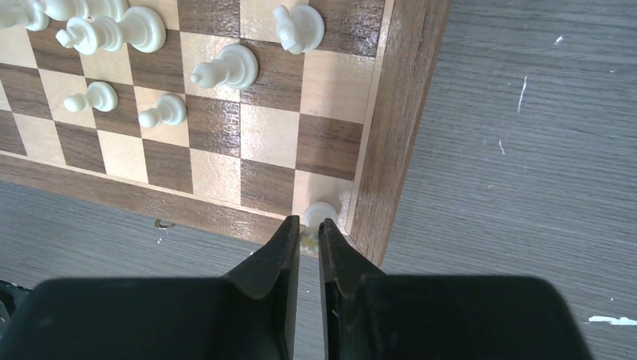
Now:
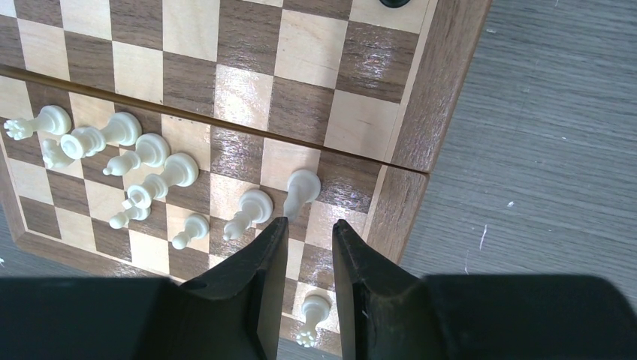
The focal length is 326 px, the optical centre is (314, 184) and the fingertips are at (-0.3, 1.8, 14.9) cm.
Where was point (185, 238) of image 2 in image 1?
[156, 116]
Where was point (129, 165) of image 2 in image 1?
[71, 7]
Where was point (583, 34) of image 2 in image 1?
out of view
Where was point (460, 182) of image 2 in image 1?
[491, 19]
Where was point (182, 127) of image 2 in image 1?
out of view
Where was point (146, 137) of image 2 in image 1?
out of view
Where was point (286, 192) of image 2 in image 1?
[274, 44]
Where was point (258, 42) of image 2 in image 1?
out of view
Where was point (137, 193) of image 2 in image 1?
[77, 28]
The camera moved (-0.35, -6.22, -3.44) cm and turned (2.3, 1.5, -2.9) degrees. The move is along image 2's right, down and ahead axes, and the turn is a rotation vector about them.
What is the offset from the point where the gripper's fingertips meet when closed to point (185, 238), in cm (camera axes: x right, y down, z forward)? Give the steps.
In image 1: (156, 116)
Lens distortion: small
With the camera's turn undone = (156, 116) rotated by (-2.3, -1.5, 2.9) degrees = (150, 121)
Parallax in y = 121 - 238 = -117 px
Pixels from centre = 121 - 184 = -63 px
Depth = (focal length * move down - pixels from centre * move ahead) / parallax = (326 * (-6.22) - (-63) * (-3.44)) / (-117) = (-2027.72 - 216.72) / (-117) = -2244.44 / (-117) = 19.2 cm
Right of the camera = (x - centre x) * depth / focal length = (185 - 314) * 19.2 / 326 = -7.6 cm
Down from the camera = (y - centre y) * depth / focal length = (238 - 184) * 19.2 / 326 = 3.2 cm
Offset = (right, down, depth) - fingertips = (-7.6, 3.2, 19.2) - (-0.3, 1.8, 14.9) = (-7.3, 1.4, 4.3) cm
Is that point where the fingertips would close? no
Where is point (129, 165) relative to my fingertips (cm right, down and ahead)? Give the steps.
In image 1: (71, 7)
Lens distortion: small
With the camera's turn undone = (71, 7) rotated by (-2.3, -1.5, 2.9) degrees = (72, 8)
Parallax in y = 8 - 165 = -157 px
Pixels from centre = 8 - 184 = -176 px
Depth = (focal length * move down - pixels from centre * move ahead) / parallax = (326 * (-6.22) - (-176) * (-3.44)) / (-157) = (-2027.72 - 605.44) / (-157) = -2633.16 / (-157) = 16.8 cm
Right of the camera = (x - centre x) * depth / focal length = (129 - 314) * 16.8 / 326 = -9.5 cm
Down from the camera = (y - centre y) * depth / focal length = (165 - 184) * 16.8 / 326 = -1.0 cm
Offset = (right, down, depth) - fingertips = (-9.5, -1.0, 16.8) - (-0.3, 1.8, 14.9) = (-9.2, -2.8, 1.9) cm
Is that point where the fingertips would close? no
